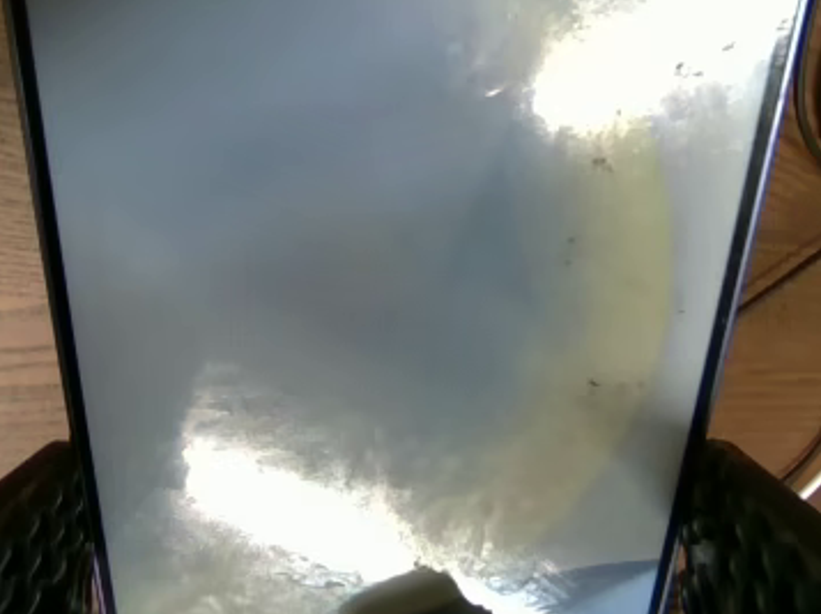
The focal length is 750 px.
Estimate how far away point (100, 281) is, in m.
0.083
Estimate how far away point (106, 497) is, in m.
0.092
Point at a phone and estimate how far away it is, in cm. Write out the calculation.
Pixel: (405, 33)
Opposite edges: (40, 220), (753, 220)
Size in the image = 753 − 40 = 713 px
Physical size ≈ 8.0 cm
Distance from the camera = focal length × physical size / size in the image = 750 × 8.0 / 713 = 8.4 cm
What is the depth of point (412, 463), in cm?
9.3
